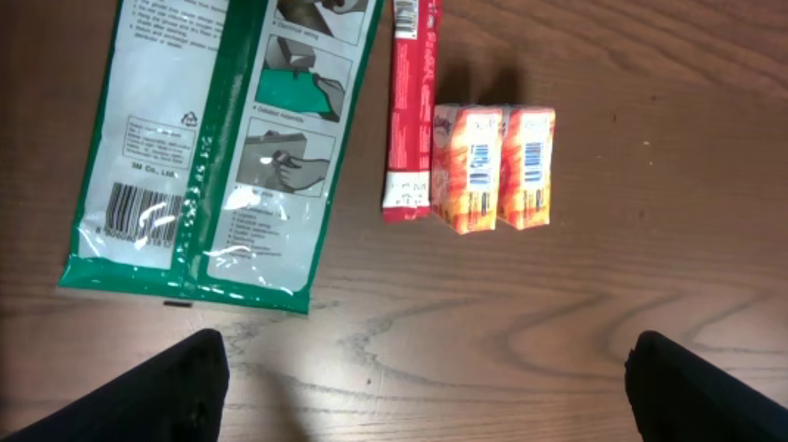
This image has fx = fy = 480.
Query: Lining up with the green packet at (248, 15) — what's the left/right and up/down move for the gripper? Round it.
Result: 10 centimetres left, then 4 centimetres up
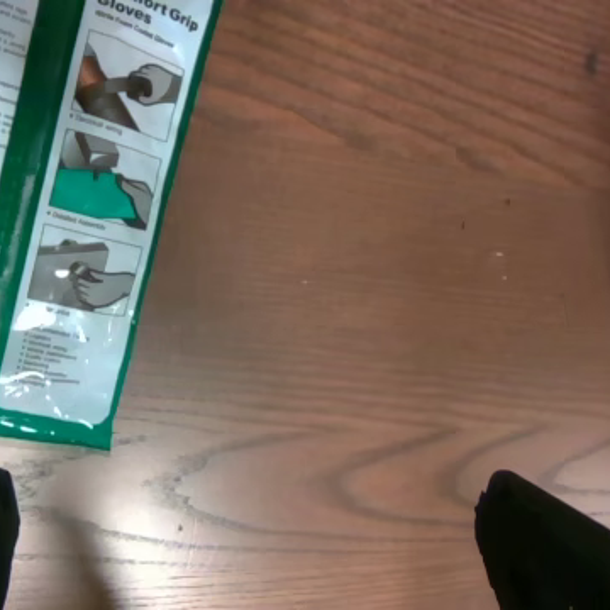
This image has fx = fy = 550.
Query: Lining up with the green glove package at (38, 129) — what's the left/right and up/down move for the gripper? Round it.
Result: 10 centimetres left, then 3 centimetres up
